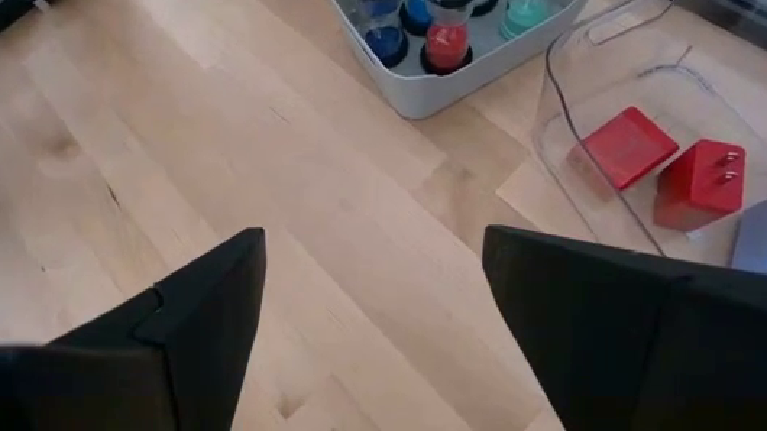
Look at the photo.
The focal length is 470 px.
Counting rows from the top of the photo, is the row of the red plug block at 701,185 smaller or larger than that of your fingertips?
smaller
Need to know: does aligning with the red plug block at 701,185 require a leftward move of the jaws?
no
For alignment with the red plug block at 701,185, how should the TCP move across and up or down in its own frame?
right by 8.7 inches and down by 2.3 inches
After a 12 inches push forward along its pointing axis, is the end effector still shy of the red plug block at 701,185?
no
